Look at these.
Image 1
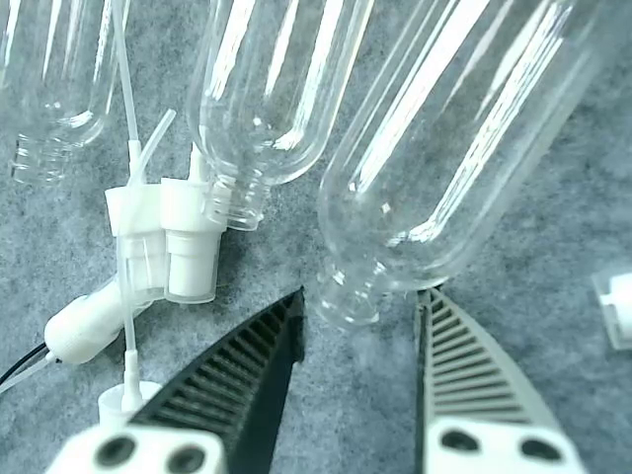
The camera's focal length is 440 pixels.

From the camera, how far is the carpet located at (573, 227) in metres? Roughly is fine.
0.10 m
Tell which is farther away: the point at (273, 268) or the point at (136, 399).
the point at (136, 399)
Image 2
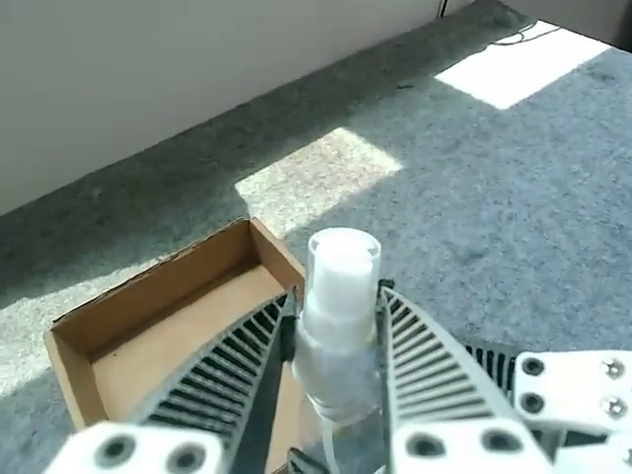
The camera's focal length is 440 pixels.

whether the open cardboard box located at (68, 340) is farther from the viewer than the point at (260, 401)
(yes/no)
yes
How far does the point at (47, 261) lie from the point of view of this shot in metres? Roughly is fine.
0.37 m
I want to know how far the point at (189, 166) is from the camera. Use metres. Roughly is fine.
0.44 m
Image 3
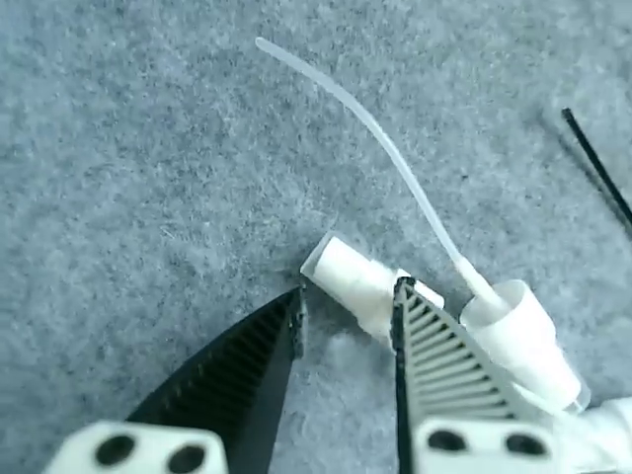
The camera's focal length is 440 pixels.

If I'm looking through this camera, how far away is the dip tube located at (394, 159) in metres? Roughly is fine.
0.15 m
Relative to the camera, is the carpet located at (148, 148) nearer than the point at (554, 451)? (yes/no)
no
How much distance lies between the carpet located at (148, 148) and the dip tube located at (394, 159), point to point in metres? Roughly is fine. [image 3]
0.08 m
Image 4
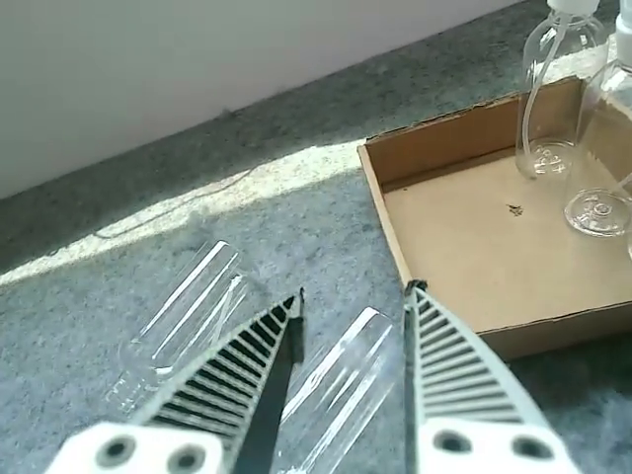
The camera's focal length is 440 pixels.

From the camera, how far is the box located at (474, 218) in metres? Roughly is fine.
0.28 m
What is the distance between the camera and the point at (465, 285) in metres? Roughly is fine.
0.25 m
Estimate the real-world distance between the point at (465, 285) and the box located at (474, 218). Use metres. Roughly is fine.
0.05 m
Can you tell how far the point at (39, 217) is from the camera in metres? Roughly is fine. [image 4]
0.43 m
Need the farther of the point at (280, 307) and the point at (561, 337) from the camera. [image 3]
the point at (561, 337)
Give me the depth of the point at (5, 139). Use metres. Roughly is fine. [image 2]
0.37 m
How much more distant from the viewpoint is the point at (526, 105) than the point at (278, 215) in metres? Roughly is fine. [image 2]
0.08 m
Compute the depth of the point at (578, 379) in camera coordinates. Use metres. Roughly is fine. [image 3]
0.15 m
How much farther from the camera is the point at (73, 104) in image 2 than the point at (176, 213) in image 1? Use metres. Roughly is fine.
0.25 m
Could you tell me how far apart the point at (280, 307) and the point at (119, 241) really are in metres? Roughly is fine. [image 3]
0.06 m
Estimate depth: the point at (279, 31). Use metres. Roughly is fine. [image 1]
0.13 m
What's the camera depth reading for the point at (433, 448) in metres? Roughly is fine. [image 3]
0.07 m
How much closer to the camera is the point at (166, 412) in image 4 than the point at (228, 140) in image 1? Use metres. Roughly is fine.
0.05 m
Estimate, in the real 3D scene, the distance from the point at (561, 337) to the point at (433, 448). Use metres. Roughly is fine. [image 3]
0.10 m
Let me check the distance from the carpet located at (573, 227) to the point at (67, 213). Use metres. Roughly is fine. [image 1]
0.17 m
